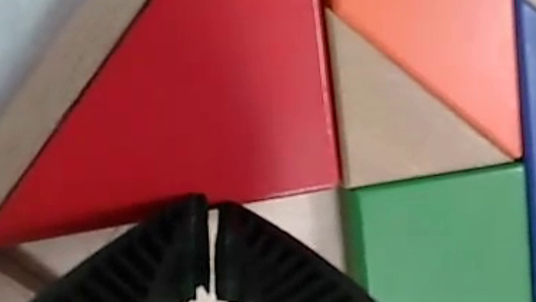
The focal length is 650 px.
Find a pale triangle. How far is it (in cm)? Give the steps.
Position in the image: (395, 120)
Endpoints: (343, 177), (418, 85)
Apparent size = √((418 - 343)² + (177 - 85)²) = 119 px
True size ≈ 2.2 cm
Depth = focal length × true size / apparent size = 650 × 2.2 / 119 = 12.0 cm
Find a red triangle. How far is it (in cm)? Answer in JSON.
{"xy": [196, 92], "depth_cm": 11.9}
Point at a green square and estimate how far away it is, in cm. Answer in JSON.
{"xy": [438, 249], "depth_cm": 12.8}
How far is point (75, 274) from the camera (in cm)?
10.1
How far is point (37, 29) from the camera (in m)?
0.122
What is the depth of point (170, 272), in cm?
10.5
